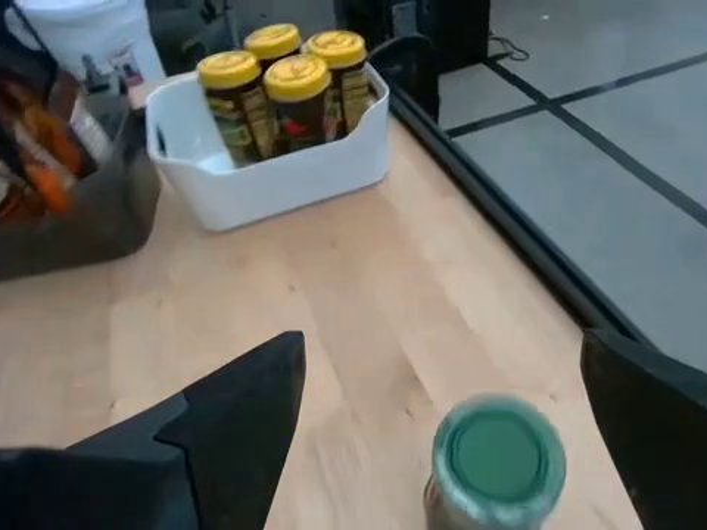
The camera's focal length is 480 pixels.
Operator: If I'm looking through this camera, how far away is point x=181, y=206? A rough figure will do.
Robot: Along the camera's viewing axis, point x=181, y=206 is 46 cm out.
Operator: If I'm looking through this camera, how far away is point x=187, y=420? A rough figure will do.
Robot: Along the camera's viewing axis, point x=187, y=420 is 7 cm out.
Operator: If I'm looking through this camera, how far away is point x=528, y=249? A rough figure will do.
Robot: Along the camera's viewing axis, point x=528, y=249 is 35 cm out.
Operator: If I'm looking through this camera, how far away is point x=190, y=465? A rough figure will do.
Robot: Along the camera's viewing axis, point x=190, y=465 is 6 cm out.
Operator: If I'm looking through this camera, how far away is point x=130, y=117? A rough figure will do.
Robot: Along the camera's viewing axis, point x=130, y=117 is 43 cm out.
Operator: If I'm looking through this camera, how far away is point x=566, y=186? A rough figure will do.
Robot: Along the camera's viewing axis, point x=566, y=186 is 167 cm out.
